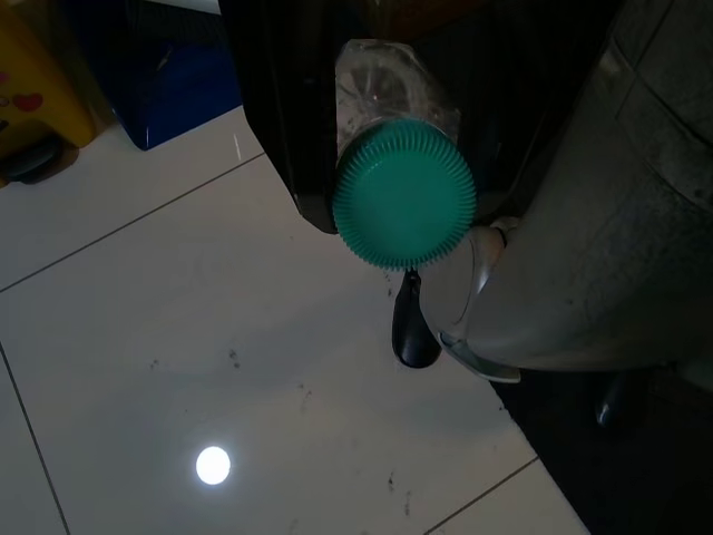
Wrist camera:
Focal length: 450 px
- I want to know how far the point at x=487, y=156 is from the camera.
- approximately 8.8cm
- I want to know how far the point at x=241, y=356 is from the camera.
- approximately 59.1cm
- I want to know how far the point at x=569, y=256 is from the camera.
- approximately 12.9cm
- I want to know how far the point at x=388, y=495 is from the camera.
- approximately 54.4cm
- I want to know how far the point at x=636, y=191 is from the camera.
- approximately 9.9cm
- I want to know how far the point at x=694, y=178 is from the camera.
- approximately 8.7cm
